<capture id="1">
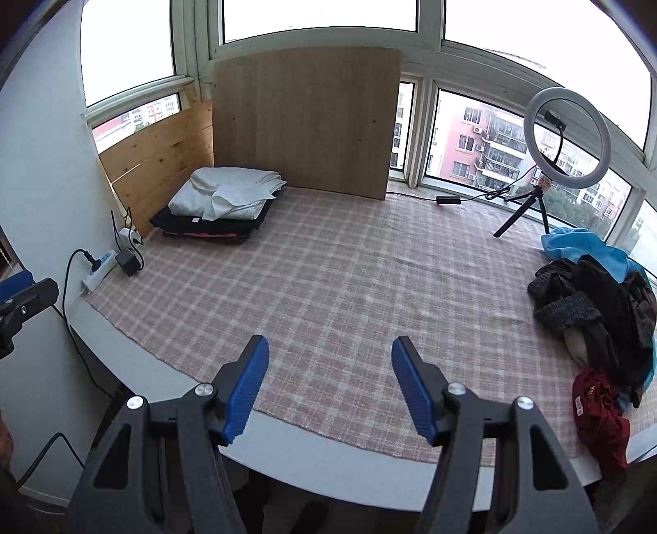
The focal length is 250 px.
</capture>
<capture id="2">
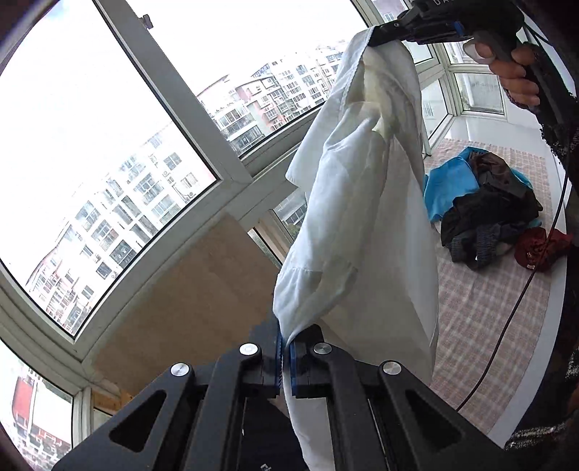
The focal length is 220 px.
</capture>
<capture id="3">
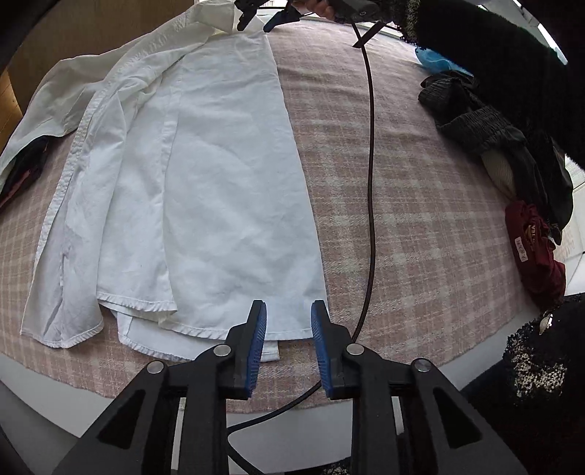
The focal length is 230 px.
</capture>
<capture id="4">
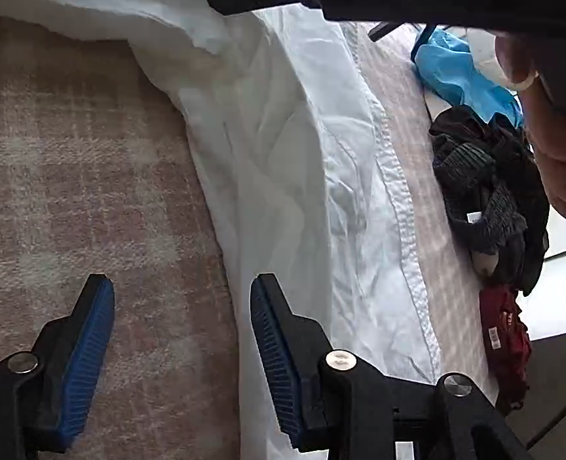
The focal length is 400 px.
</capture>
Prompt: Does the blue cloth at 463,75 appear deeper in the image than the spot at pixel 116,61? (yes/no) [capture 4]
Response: Yes.

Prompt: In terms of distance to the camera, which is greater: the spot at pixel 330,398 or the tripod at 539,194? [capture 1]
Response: I think the tripod at 539,194.

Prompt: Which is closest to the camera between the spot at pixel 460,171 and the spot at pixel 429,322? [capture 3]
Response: The spot at pixel 429,322 is closest.

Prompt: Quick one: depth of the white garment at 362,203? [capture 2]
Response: Around 9.2 cm.

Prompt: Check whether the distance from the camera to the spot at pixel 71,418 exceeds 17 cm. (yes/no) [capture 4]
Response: No.

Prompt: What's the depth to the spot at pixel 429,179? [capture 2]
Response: Its depth is about 59.8 cm.

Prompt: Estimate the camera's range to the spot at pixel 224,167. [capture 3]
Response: 17.5 cm or so.

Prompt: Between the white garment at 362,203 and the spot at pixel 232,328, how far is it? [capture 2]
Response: It's about 45.5 cm.

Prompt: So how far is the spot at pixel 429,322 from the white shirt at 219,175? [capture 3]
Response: Estimated: 21.9 cm.

